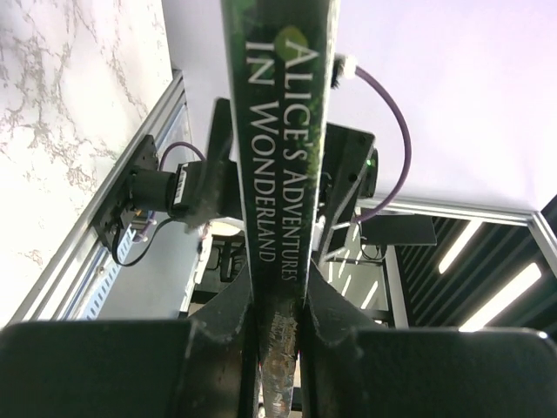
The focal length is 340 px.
1. How far does the point at (158, 201) sit from the point at (432, 63)?
Options: 320mm | 106mm | 556mm | 184mm
556mm
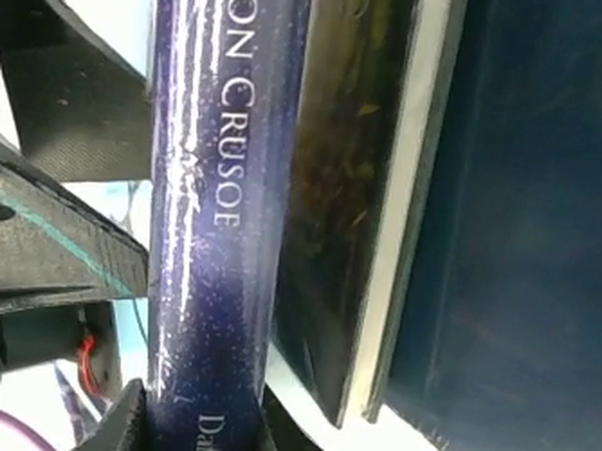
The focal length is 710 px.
2. How far does the point at (449, 341) sit from the point at (91, 96)?
Options: 68mm | 145mm | 308mm
145mm
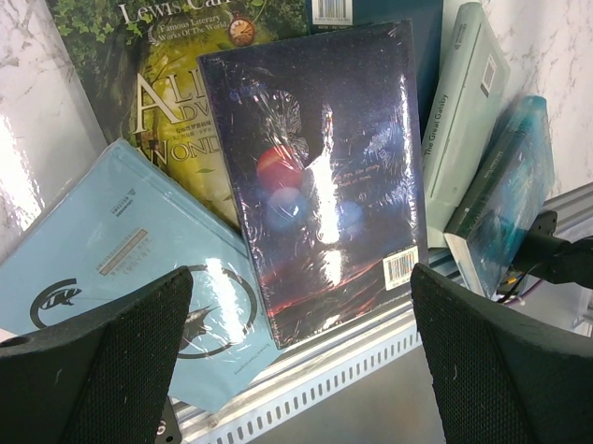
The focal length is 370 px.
3. How far does the point at (538, 248) sit from the point at (339, 42)?
Options: 728mm | 420mm
420mm
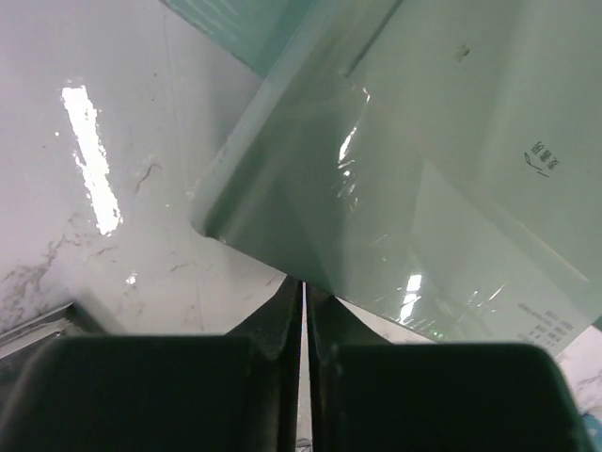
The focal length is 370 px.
4. How far does the point at (115, 307) sit from the point at (417, 279)?
Options: 111mm | 29mm | 217mm | 57mm
111mm
